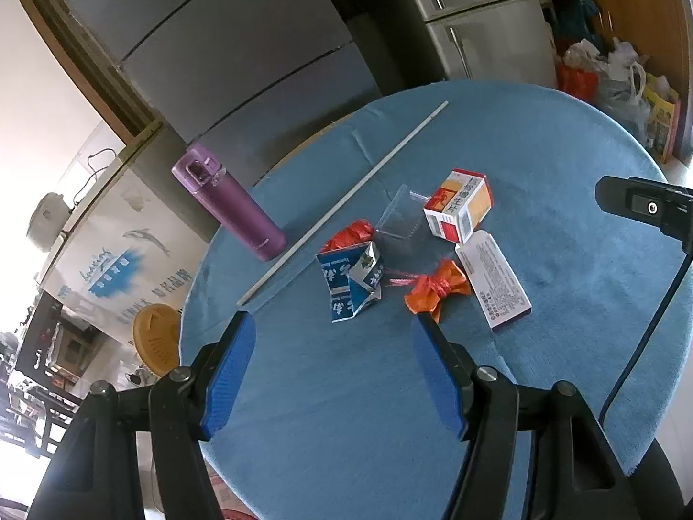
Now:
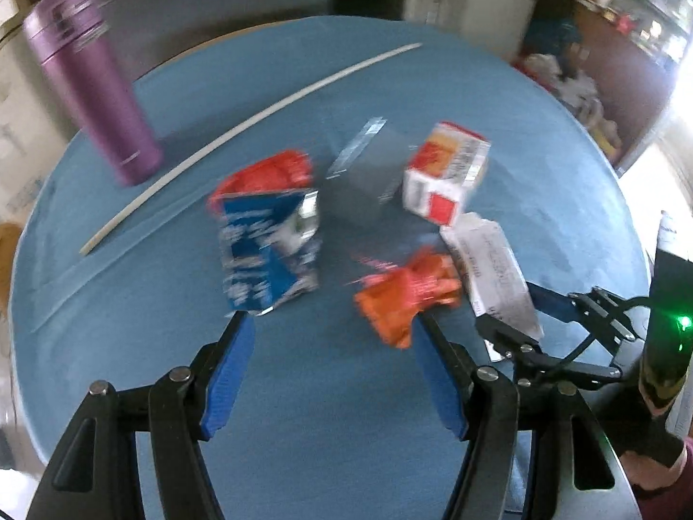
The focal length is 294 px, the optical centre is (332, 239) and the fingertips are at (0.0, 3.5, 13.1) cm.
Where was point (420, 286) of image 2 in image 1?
[437, 285]
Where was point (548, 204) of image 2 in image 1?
[555, 200]
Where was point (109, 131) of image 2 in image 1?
[244, 229]
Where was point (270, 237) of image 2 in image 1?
[349, 273]
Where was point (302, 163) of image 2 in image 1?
[363, 227]
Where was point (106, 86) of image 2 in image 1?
[238, 203]
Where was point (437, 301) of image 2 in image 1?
[451, 291]
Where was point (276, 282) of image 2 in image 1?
[356, 299]
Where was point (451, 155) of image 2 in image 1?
[451, 194]
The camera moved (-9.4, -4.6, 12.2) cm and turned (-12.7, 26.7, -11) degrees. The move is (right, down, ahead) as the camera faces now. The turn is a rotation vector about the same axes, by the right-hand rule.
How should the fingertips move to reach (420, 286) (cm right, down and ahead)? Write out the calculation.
Same point in image 1: (437, 285)
Lens distortion: small
With the camera's turn undone = (437, 285) rotated by (12.7, -26.7, 11) degrees = (292, 223)
Parallax in x = 292 - 420 = -128 px
Pixels from centre = 292 - 332 = -40 px
Depth = (focal length * move right - pixels from centre * move ahead) / parallax = (294 * (-9.4) - (-40) * 12.2) / (-128) = (-2763.6 - (-488)) / (-128) = -2275.6 / (-128) = 17.8 cm
Right of the camera ≈ 5.5 cm
Down from the camera ≈ 2.9 cm
From the fingertips = (right, down, depth) - fingertips = (5.5, 2.9, 17.8) - (0.0, 3.5, 13.1) = (5.5, -0.6, 4.7) cm
Between the fingers? no
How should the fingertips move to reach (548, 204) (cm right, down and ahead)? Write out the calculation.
Same point in image 1: (555, 200)
Lens distortion: noticeable, but triangulation still works here
With the camera's turn undone = (555, 200) rotated by (12.7, -26.7, 11) degrees = (399, 170)
Parallax in x = 399 - 548 = -149 px
Pixels from centre = 399 - 332 = 67 px
Depth = (focal length * move right - pixels from centre * move ahead) / parallax = (294 * (-9.4) - 67 * 12.2) / (-149) = (-2763.6 - 817.4) / (-149) = -3581 / (-149) = 24.0 cm
Right of the camera ≈ 22.1 cm
Down from the camera ≈ -3.6 cm
From the fingertips = (right, down, depth) - fingertips = (22.1, -3.6, 24.0) - (0.0, 3.5, 13.1) = (22.1, -7.1, 10.9) cm
Between the fingers? no
